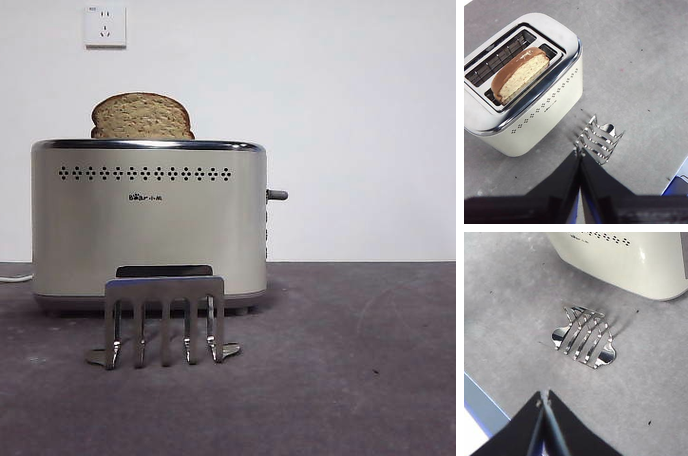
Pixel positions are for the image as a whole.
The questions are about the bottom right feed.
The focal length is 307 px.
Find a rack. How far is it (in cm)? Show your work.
Location: (583, 336)
Edge pixels: (577, 359), (599, 312)
Apparent size = √((599 - 577)² + (359 - 312)²) = 52 px
Physical size ≈ 8.6 cm
Distance = focal length × physical size / apparent size = 307 × 8.6 / 52 = 50.8 cm
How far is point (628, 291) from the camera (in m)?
0.47
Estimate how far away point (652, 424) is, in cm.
39.8
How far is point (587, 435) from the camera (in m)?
0.09
